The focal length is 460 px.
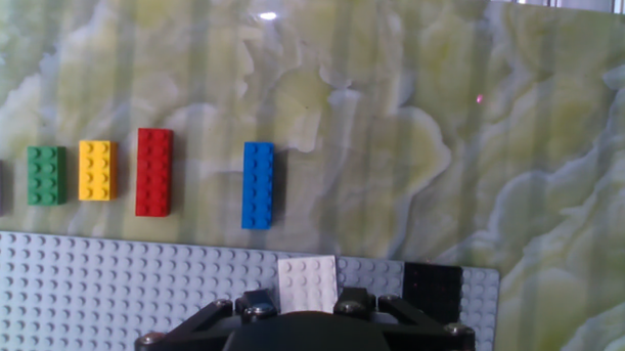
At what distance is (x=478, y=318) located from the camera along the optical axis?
267mm

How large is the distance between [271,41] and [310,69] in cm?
2.7

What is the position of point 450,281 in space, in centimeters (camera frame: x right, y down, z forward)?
(7.8, 6.0, 26.2)

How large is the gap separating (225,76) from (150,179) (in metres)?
0.070

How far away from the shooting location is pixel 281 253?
26.1 centimetres

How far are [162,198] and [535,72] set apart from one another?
0.221 metres

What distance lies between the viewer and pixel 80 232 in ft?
0.847

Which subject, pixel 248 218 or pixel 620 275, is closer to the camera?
pixel 248 218

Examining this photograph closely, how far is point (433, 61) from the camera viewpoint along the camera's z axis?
26.3 centimetres

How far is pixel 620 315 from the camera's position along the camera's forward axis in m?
0.274

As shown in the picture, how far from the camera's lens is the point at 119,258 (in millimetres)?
257

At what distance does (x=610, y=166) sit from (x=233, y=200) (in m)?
0.219

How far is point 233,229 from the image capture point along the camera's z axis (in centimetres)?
26.2

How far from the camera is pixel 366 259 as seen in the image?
0.864 ft

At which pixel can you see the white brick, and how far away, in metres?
(308, 284), 0.244 metres

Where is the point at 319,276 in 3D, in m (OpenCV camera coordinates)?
(0.004, 0.054, 0.247)
